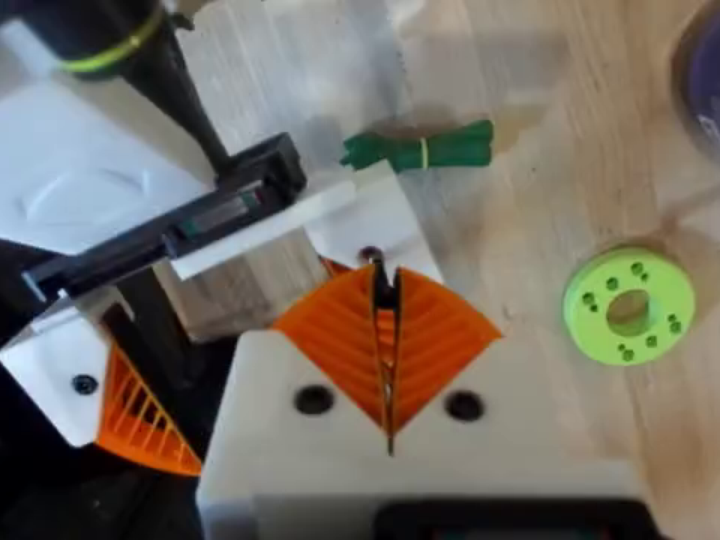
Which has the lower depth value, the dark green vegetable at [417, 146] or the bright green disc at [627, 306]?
The dark green vegetable is nearer the lens.

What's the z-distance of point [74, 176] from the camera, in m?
It's 0.152 m away.

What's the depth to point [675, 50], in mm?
I'd estimate 339 mm.

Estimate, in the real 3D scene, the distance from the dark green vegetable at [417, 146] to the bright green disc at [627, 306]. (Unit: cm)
Around 20.0 cm.

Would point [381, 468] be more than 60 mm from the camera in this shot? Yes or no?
yes

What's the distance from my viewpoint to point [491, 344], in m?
About 0.163 m from the camera.

